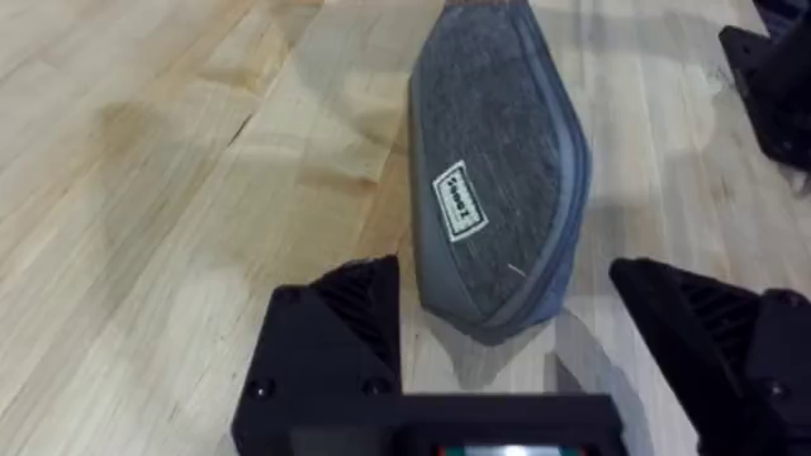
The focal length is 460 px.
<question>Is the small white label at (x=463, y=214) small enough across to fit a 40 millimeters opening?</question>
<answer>Yes</answer>
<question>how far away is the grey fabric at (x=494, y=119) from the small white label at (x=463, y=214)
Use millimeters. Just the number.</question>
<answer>44</answer>
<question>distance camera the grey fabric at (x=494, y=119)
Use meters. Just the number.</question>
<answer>0.205</answer>
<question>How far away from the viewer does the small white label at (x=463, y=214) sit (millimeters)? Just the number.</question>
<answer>210</answer>
